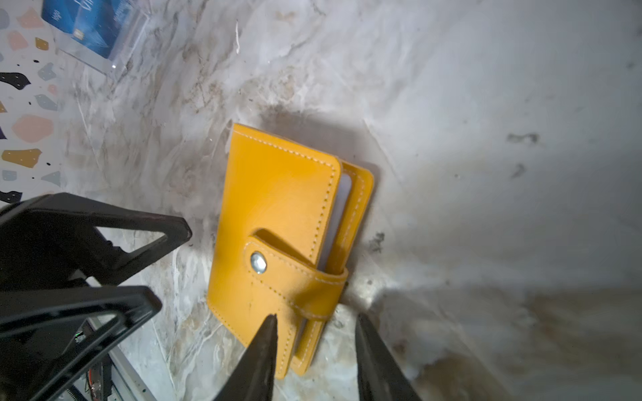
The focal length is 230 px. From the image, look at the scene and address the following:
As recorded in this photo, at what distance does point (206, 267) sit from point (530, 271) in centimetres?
18.3

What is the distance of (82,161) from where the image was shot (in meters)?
0.376

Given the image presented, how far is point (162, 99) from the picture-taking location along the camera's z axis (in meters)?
0.205

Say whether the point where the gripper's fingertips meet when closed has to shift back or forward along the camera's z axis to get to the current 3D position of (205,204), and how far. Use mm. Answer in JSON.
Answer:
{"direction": "forward", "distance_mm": 75}

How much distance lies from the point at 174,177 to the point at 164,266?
83 mm

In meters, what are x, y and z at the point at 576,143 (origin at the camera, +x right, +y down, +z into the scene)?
(0.073, -0.014, 0.063)

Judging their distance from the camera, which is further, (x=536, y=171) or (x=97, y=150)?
(x=97, y=150)

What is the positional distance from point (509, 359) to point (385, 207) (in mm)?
61

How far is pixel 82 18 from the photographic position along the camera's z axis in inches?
8.96

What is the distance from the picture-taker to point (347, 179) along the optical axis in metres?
0.088

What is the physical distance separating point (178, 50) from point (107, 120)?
0.197 meters

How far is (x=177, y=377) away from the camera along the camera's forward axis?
206mm

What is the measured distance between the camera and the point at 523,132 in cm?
6.9

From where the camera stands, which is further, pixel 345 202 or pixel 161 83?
pixel 161 83

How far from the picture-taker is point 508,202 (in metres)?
0.072

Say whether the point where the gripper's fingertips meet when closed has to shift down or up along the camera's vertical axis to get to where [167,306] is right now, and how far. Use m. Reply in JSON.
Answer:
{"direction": "down", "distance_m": 0.046}

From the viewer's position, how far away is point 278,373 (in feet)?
0.356

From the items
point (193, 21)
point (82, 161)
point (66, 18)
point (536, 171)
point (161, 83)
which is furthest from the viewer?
point (82, 161)

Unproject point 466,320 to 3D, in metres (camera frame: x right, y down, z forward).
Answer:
(0.053, 0.040, 0.079)

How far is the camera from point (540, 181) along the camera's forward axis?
6.8 centimetres

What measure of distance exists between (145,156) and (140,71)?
8.2cm

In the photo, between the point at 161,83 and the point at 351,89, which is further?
the point at 161,83

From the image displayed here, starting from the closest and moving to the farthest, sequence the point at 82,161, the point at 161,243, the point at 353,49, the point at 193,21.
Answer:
the point at 353,49 < the point at 161,243 < the point at 193,21 < the point at 82,161

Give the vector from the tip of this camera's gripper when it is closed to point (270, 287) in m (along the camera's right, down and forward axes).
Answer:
(-0.020, -0.012, 0.009)

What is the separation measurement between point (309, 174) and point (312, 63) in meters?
0.059

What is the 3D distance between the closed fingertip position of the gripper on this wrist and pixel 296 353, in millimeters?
30

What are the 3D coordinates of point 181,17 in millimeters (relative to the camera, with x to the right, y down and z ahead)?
(-108, -136, 181)
